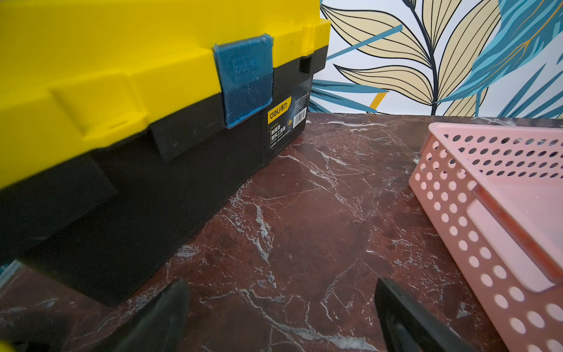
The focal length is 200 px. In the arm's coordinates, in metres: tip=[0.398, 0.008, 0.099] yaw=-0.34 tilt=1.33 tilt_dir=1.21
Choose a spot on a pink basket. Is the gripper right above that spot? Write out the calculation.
Pink basket: pixel (485, 182)
Spot straight below the gripper: (274, 337)
Error right in the picture: about 0.167 m
Error up in the picture: about 0.078 m
Picture right, in the arm's axes = (cos(yaw), sin(yaw)) = (cos(-0.34), sin(-0.34)) = (0.943, -0.333)
Picture up, in the arm's axes = (-sin(yaw), cos(yaw)) = (0.333, 0.943)
Move = error right * picture right + error up * picture up = 0.167 * (0.943, -0.333) + 0.078 * (0.333, 0.943) = (0.183, 0.018) m
Target = tip + move = (0.398, 0.008) + (0.183, 0.018) = (0.581, 0.026) m
Length of the move = sqrt(0.183^2 + 0.018^2) = 0.184 m
Lined up (within 0.02 m)? 0.184 >= 0.02, so no
